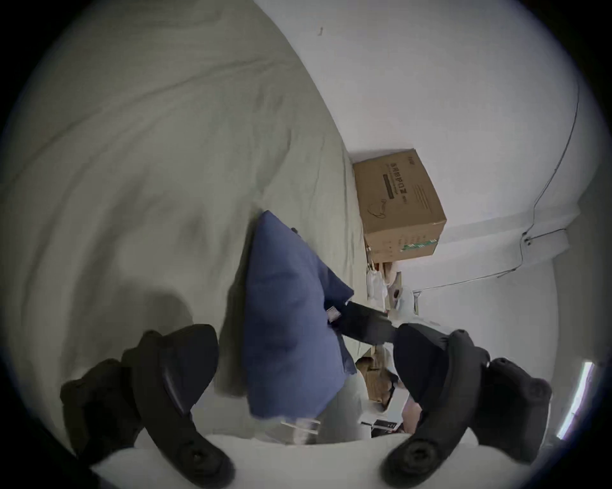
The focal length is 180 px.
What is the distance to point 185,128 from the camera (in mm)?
97

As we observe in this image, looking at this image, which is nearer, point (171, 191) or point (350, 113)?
point (171, 191)

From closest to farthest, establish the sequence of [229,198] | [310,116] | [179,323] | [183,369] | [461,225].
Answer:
1. [183,369]
2. [179,323]
3. [229,198]
4. [310,116]
5. [461,225]

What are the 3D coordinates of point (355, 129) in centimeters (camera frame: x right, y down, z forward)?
(30.6, -71.9, 94.8)

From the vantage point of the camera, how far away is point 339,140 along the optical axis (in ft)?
2.810

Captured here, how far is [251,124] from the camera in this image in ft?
0.570

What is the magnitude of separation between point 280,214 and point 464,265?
11.018ft

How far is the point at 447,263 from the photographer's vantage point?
239.6 centimetres

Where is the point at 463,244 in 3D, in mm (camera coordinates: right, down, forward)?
(2228, -15, 1940)

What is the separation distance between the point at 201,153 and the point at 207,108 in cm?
5.2

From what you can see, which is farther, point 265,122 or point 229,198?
point 265,122

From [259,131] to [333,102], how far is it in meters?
0.912

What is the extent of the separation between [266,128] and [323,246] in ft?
0.692

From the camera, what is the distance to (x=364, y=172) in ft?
3.730

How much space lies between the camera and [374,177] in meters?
1.089

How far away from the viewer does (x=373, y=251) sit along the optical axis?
116.3 centimetres

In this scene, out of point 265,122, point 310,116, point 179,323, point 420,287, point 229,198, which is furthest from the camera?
point 420,287

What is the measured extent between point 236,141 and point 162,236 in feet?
0.387

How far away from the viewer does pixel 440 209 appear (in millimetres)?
817

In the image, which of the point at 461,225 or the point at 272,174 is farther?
the point at 461,225

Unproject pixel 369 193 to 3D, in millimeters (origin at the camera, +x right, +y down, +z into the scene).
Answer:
(394, -325, 1058)

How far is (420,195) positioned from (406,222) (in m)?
0.204

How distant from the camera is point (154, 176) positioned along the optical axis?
3.08 inches
